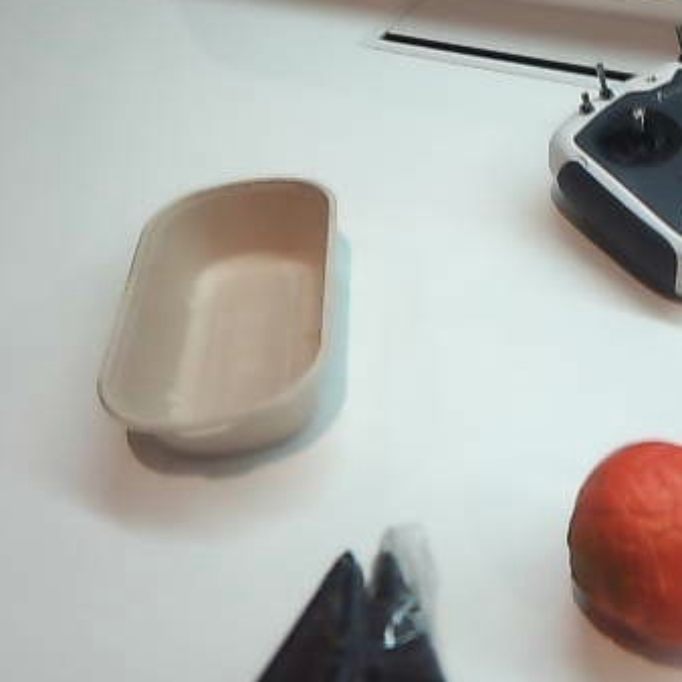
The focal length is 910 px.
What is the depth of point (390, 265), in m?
0.564
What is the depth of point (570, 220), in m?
0.577
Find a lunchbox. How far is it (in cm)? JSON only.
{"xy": [214, 319], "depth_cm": 54.1}
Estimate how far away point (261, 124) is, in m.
0.710
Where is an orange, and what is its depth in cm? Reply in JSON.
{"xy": [668, 543], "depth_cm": 33.0}
